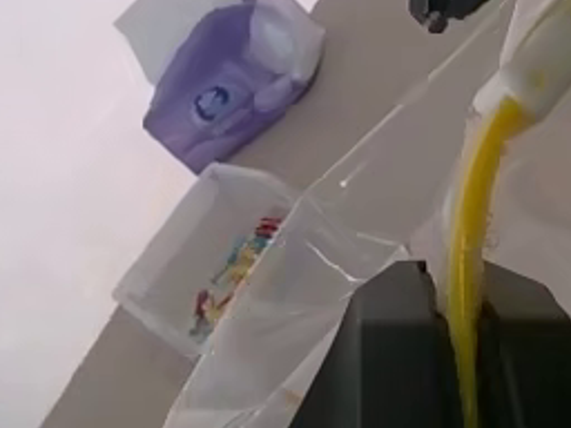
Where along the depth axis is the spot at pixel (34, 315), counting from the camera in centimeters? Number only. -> 84.5
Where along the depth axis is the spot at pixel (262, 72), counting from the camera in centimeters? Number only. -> 63.4
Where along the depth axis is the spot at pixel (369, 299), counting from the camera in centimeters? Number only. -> 8.0
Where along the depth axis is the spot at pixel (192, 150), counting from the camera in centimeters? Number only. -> 66.8
